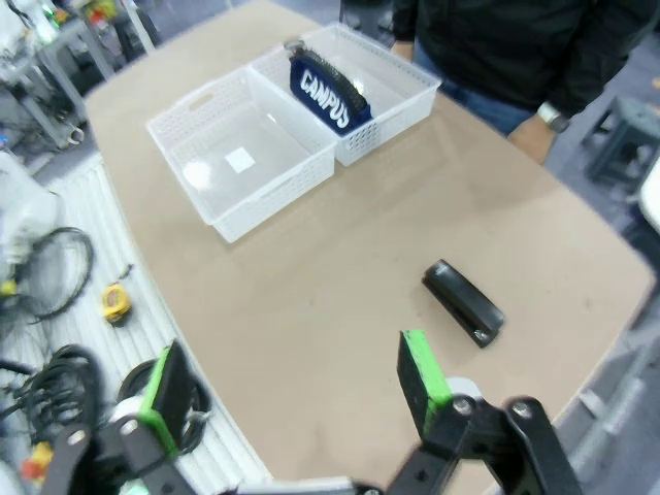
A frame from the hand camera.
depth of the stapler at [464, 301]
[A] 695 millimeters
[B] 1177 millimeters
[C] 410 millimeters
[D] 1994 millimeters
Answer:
[C]
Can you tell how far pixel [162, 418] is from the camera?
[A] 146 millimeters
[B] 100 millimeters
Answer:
[B]
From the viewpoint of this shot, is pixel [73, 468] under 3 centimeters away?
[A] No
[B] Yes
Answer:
[A]
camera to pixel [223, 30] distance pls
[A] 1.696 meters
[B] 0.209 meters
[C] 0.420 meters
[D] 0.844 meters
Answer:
[D]
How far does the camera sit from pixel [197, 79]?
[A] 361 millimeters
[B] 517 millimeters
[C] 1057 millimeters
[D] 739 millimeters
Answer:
[D]
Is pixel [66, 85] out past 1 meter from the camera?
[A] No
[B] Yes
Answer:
[B]
